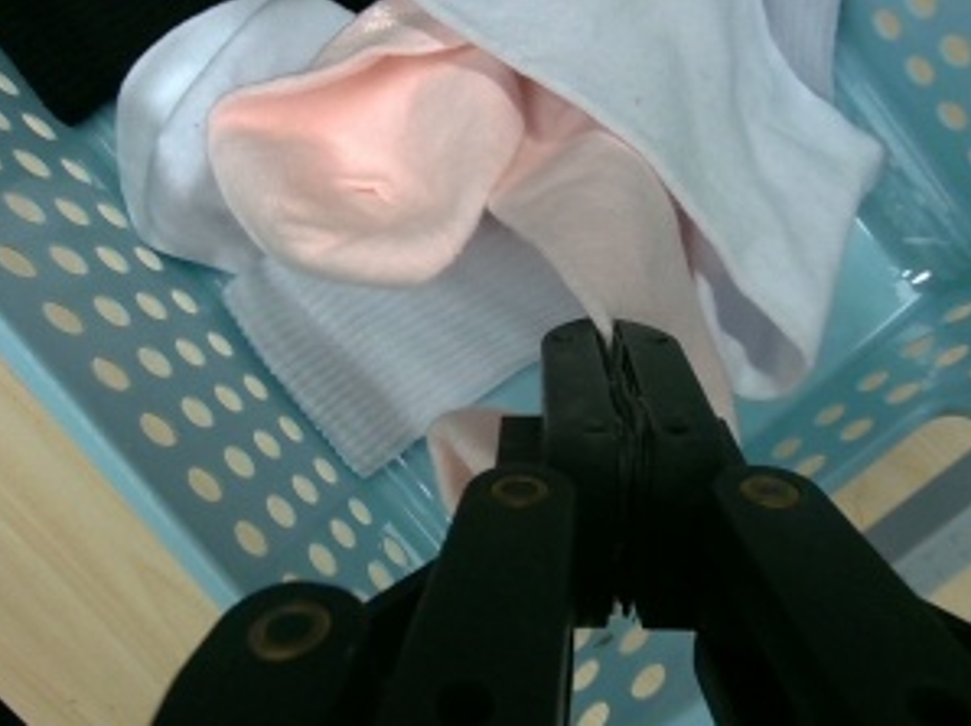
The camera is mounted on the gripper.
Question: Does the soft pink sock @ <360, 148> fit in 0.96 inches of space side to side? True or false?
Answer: False

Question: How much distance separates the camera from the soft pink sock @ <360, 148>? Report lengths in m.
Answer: Estimated at 0.173 metres.

